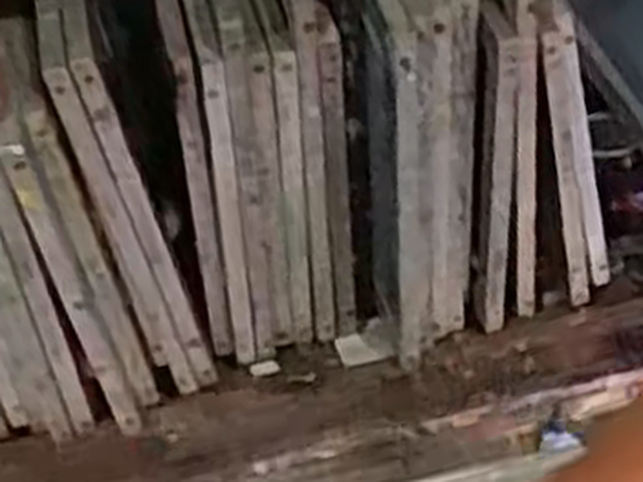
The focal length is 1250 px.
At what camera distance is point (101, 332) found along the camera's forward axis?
1.563m

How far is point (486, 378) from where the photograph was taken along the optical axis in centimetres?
169.8

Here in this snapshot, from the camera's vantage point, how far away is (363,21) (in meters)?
1.445

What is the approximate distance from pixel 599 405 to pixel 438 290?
0.278 meters

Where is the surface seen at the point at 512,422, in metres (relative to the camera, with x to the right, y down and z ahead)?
(0.260, 0.248, 1.697)

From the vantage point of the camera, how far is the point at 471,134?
151.8 cm

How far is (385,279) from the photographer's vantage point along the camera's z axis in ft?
5.729

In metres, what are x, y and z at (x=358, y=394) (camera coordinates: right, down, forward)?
(0.050, 0.205, 1.670)

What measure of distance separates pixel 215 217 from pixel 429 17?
1.232 feet

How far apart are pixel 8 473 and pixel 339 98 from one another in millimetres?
650

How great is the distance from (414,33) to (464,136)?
0.211 meters

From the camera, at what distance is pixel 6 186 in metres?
1.359

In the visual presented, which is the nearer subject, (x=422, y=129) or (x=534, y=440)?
(x=422, y=129)

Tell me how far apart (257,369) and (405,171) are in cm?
42.3

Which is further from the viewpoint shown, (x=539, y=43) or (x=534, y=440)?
(x=534, y=440)

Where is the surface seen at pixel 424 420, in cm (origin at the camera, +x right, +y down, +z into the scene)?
(13.8, 24.1, 168.1)

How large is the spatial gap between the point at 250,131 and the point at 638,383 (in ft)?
2.177

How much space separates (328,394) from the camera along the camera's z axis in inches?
65.82

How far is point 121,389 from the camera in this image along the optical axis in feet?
5.300

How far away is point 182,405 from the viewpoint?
1690 millimetres
